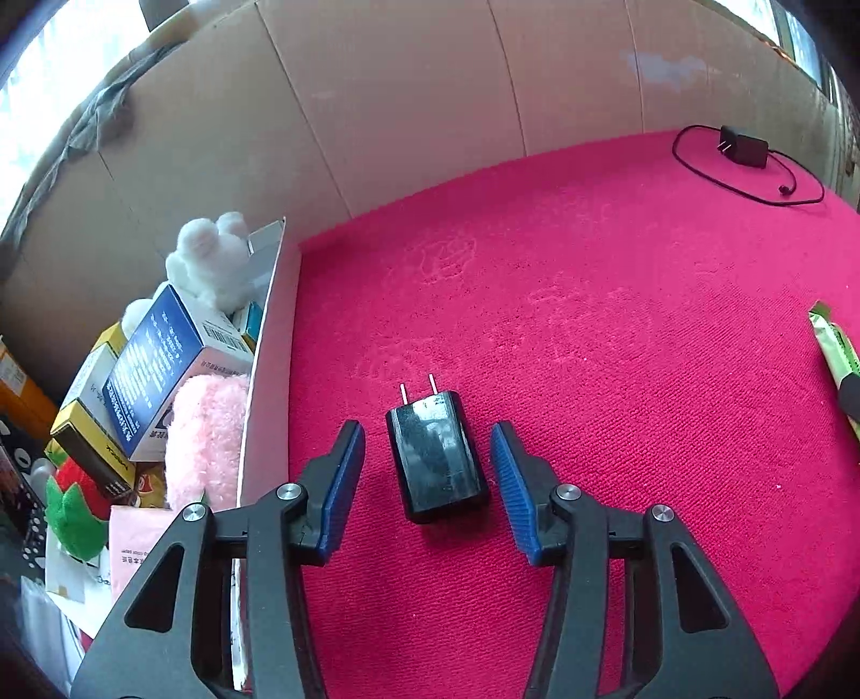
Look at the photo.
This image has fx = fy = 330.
Query: Would the blue box at (162,371) sit on the left once the photo is rotated through 180 degrees?
Result: no
Query: In the picture, is moving to the white open box at (269,377) from the centre a move towards or away from the left edge?
Result: towards
Query: If the image were rotated by two quarter turns, would the blue box at (162,371) sit on the left or right?
Result: right
Query: Seen through the back of a slide of this image, which side holds the magenta-pink cloth at (618,334), left or right?
Result: left
